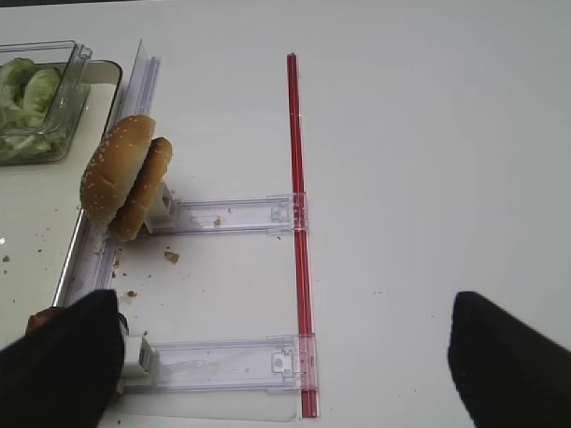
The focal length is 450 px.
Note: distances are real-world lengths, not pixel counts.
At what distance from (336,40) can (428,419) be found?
423 millimetres

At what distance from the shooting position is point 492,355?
0.323ft

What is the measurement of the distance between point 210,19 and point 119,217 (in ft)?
1.154

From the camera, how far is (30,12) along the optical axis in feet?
1.997

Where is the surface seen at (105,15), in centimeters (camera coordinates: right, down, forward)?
(-23.7, -26.1, 59.8)

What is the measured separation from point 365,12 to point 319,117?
20.1 centimetres

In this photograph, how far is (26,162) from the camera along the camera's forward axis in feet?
1.469

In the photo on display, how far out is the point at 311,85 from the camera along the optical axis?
505 millimetres

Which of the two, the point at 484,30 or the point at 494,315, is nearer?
the point at 494,315

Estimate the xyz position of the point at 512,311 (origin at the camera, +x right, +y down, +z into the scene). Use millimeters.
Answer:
(172, 74, 350)

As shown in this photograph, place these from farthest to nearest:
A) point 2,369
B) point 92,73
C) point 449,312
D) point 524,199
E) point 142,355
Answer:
point 92,73 > point 524,199 > point 449,312 > point 142,355 > point 2,369

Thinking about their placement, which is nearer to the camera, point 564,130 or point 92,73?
point 564,130

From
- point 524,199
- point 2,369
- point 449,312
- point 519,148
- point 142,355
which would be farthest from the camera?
point 519,148

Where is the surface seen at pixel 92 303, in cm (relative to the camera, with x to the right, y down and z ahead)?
(-4.5, 2.1, 10.7)

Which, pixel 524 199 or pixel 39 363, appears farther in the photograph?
pixel 524 199

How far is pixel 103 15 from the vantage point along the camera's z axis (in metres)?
0.598

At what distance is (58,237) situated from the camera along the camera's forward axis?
40.1 cm

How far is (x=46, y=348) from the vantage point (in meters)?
0.088

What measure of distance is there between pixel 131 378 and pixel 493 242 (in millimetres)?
300

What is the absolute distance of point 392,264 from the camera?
14.79 inches

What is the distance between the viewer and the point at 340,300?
1.179ft

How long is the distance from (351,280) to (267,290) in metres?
0.068

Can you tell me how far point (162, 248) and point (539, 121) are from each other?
0.387 m
